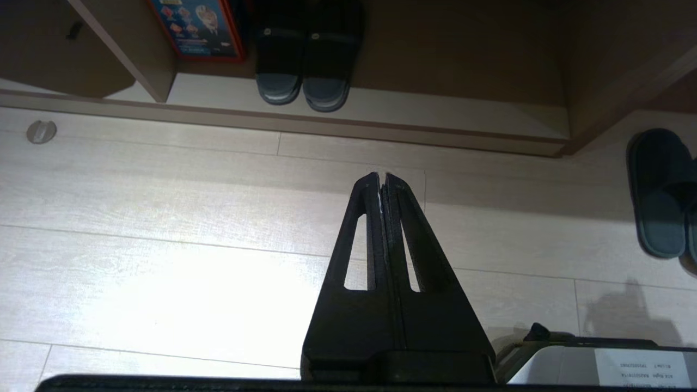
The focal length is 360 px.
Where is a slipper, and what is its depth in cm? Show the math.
Pixel: (335, 40)
Opposite edges: (306, 50), (356, 58)
Apparent size = √((356 − 306)² + (58 − 50)²) = 51 px
Physical size ≈ 9.8 cm
Distance = focal length × physical size ÷ apparent size = 360 × 9.8 ÷ 51 = 69.2 cm
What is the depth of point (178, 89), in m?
0.688
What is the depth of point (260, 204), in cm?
69.7
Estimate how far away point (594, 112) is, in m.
0.612
